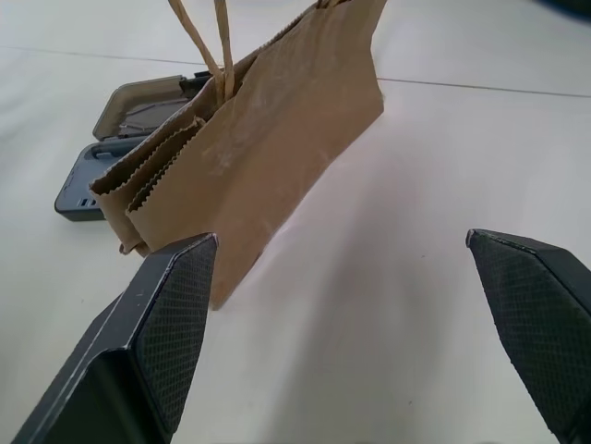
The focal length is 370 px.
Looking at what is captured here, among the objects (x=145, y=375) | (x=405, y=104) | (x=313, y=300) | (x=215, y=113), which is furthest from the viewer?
(x=405, y=104)

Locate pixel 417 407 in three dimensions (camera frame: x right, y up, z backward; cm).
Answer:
(6.2, -9.1, -17.6)

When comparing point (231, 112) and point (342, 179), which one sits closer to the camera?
point (231, 112)

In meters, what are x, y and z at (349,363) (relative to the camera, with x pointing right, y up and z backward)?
(0.032, -0.078, -0.199)

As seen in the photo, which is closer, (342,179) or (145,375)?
(145,375)

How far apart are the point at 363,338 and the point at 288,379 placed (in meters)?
0.048

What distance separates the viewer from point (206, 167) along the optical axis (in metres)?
0.160

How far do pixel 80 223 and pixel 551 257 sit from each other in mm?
331

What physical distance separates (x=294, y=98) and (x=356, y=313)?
0.420 feet

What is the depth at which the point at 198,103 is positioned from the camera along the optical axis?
14.4 cm

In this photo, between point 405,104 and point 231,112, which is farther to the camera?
point 405,104

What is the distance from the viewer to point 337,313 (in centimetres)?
21.7

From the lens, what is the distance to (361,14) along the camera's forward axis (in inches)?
8.34

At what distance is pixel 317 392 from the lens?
195 mm

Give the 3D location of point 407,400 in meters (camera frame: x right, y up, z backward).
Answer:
(0.058, -0.089, -0.180)

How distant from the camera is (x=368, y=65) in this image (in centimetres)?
24.7

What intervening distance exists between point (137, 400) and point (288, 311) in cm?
16.8

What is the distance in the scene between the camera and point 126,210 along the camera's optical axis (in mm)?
133

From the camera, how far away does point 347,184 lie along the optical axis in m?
0.271

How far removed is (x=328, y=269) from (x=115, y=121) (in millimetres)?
284

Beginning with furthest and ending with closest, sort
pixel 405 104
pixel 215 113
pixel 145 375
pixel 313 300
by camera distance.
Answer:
pixel 405 104 → pixel 313 300 → pixel 215 113 → pixel 145 375

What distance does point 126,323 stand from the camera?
0.060 metres
